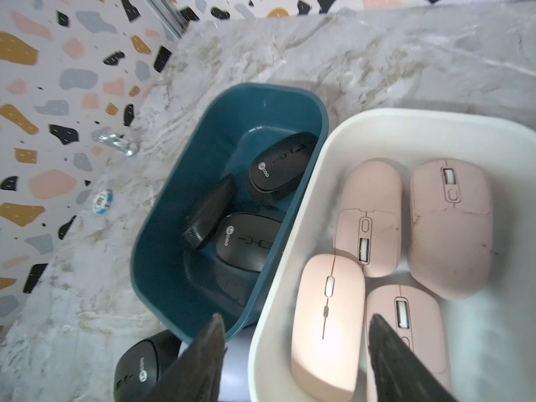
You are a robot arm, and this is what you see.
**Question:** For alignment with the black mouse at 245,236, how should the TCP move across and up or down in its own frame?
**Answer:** 2.2 inches to the left / 2.0 inches down

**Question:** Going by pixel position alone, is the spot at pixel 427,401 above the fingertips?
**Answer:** no

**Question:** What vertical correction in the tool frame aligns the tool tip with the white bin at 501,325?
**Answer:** 2.2 inches down

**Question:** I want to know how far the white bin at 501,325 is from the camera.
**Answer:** 6.2 inches

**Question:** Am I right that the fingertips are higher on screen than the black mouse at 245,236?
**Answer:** no

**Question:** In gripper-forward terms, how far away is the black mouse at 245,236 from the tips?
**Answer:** 5.3 inches

